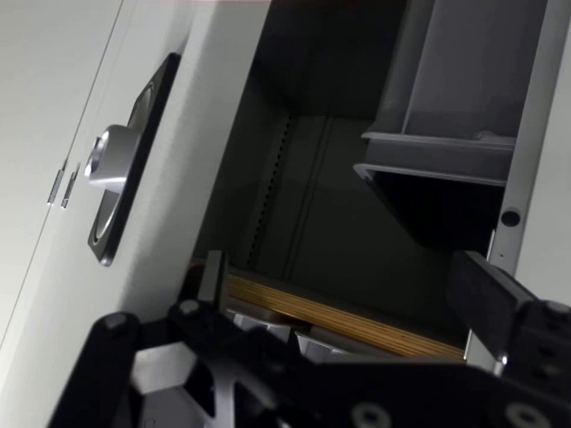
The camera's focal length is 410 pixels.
front-most of the spot at column 351, row 237, the spot at column 380, row 156	the spot at column 380, row 156
the grey bin at column 464, row 76 depth (from camera)	0.484 m
lens-to-spot at column 256, row 195 distance	1.199 m
distance camera to the plywood shelf at column 331, row 312	0.468 m
the spot at column 569, row 375 z-depth	0.089 m
